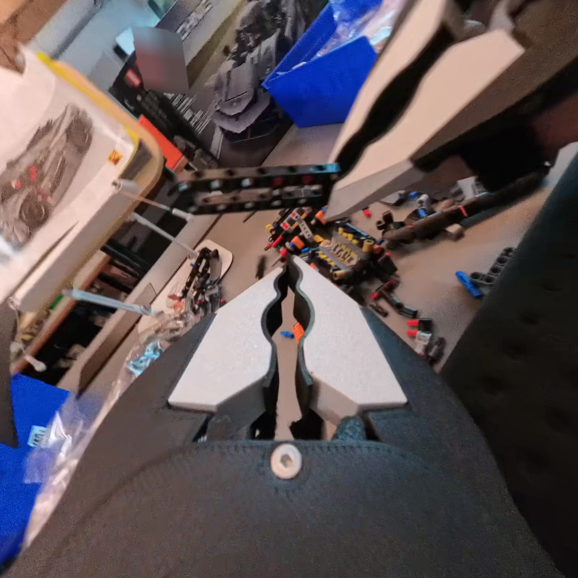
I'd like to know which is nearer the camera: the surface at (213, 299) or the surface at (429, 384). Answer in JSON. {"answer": "surface at (429, 384)"}
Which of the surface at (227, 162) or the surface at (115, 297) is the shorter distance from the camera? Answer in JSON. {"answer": "surface at (227, 162)"}
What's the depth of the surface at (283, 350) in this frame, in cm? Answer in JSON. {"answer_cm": 25.0}
